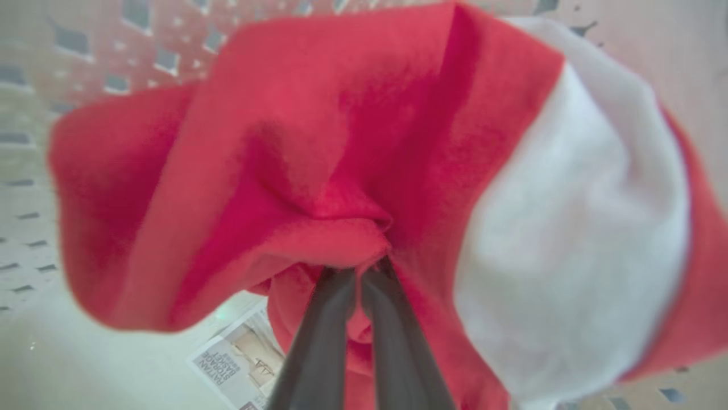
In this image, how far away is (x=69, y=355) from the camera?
0.12m

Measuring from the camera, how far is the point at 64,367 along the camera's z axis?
115 mm

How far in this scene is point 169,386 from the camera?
0.437 feet

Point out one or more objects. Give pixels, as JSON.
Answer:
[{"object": "red clothing", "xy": [296, 159]}]
